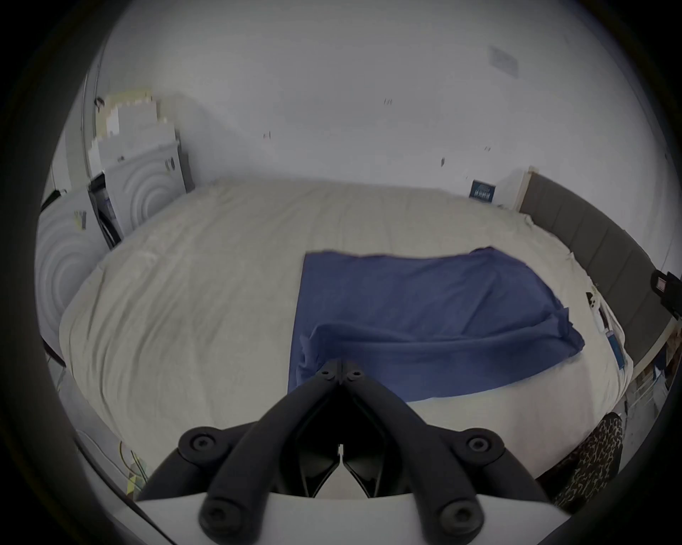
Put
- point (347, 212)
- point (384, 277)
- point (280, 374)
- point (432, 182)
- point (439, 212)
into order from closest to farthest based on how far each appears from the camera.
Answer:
1. point (280, 374)
2. point (384, 277)
3. point (347, 212)
4. point (439, 212)
5. point (432, 182)

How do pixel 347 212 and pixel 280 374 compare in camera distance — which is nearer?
pixel 280 374

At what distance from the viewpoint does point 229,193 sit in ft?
2.628

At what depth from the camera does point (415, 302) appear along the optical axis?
1.143 ft

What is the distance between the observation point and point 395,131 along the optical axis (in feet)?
2.813

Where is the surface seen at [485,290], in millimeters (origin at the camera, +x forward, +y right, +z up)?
(368, 313, -39)

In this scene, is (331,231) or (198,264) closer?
(198,264)

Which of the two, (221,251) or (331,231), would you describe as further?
(331,231)

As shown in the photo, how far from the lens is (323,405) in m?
0.072

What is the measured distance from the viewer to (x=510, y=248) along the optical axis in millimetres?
532

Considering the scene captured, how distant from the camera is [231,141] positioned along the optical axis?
0.923 metres

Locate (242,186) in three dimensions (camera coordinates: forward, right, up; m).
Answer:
(0.876, -0.499, 0.435)

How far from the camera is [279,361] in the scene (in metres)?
0.256

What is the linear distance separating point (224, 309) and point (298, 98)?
1080mm

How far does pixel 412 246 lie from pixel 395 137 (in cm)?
75.4

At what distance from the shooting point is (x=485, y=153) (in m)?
0.834

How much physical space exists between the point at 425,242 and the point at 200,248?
0.607 m

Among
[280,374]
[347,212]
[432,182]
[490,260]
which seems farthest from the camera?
[432,182]

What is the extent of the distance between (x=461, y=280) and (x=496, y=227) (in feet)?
1.637

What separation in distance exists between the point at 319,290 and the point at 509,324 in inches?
15.38

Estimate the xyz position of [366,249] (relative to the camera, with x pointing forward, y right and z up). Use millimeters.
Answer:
(467, 59, 55)

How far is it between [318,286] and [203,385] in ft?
0.831

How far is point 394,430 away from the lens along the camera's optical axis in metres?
0.051
